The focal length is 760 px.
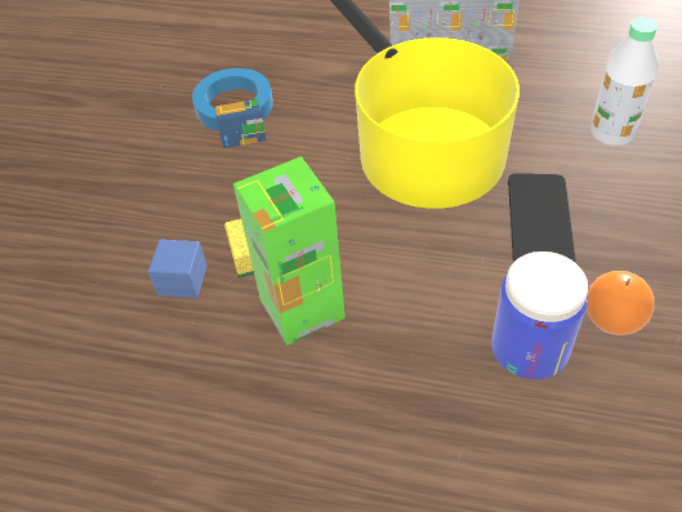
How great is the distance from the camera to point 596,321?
0.805 m

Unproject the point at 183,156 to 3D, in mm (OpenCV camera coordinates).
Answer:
(-216, -136, 1041)

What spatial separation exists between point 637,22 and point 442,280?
387 mm

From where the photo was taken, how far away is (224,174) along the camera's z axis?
1.015 metres

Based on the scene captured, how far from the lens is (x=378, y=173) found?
0.955 meters

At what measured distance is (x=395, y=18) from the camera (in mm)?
1085

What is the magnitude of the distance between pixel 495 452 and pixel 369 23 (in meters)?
0.574

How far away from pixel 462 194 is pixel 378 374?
267mm

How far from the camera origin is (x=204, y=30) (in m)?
1.226

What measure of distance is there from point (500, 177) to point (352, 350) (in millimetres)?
322

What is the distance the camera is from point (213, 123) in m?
1.062

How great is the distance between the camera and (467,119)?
1052mm

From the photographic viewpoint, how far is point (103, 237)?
3.136 feet

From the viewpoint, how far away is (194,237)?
0.947 metres

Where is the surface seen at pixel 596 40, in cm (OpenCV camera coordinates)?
(39.0, -32.9, 115.3)

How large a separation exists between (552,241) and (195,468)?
482 millimetres

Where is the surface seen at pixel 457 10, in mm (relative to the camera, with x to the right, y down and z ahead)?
(164, -346, 1070)

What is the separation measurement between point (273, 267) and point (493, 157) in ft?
1.111
